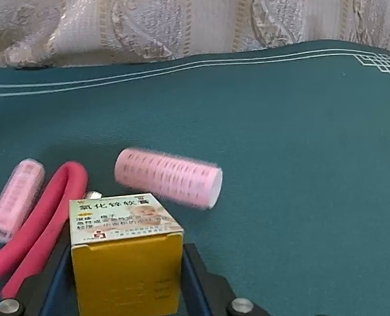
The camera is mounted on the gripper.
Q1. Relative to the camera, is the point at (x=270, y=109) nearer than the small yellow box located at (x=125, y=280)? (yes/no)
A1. No

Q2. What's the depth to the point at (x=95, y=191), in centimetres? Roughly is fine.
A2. 21 cm

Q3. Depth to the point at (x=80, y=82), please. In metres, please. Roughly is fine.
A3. 0.35 m

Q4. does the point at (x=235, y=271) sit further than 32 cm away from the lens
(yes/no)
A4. No

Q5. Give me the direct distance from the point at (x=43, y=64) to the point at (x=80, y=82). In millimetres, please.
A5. 64 mm

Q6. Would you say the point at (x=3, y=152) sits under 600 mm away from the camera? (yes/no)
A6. Yes

